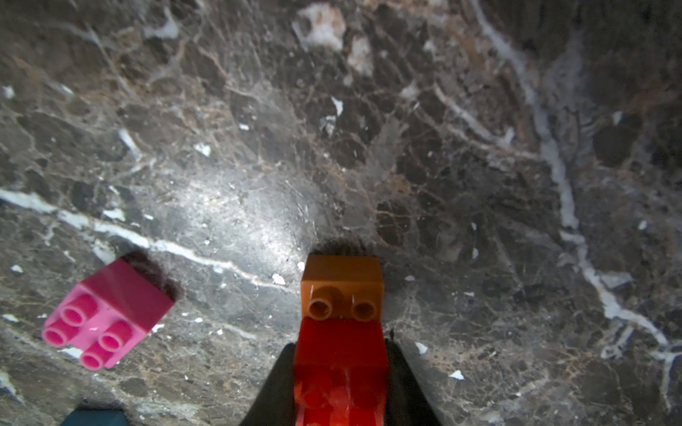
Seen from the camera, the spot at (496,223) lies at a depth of 100mm.
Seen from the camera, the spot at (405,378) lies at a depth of 72mm.
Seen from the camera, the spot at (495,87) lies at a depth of 83mm.
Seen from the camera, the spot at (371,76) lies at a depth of 83mm.
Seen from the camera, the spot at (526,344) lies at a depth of 122mm.
